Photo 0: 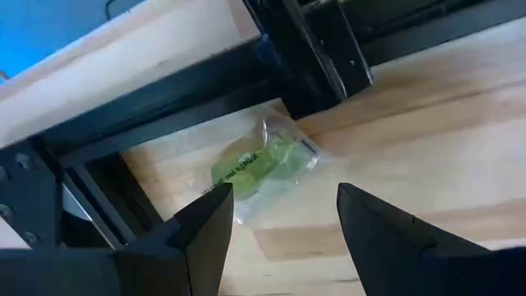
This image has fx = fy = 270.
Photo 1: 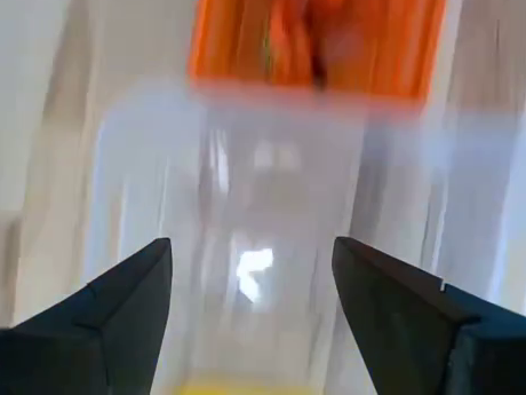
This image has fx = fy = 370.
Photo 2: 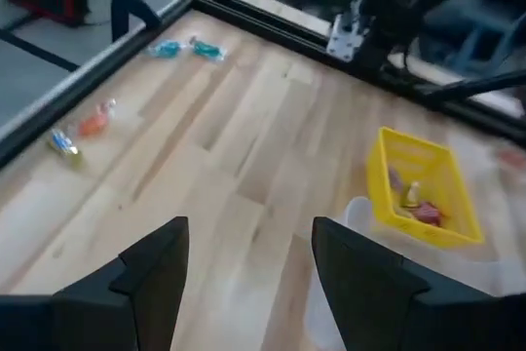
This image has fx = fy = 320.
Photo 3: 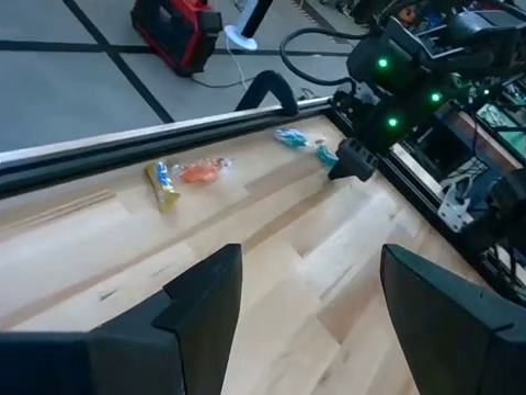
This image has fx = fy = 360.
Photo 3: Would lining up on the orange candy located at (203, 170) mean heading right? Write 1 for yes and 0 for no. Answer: 0
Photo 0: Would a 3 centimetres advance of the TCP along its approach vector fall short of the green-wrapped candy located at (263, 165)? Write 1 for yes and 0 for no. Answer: 0
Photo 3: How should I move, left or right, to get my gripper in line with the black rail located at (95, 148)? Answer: Left, as far as I can tell.
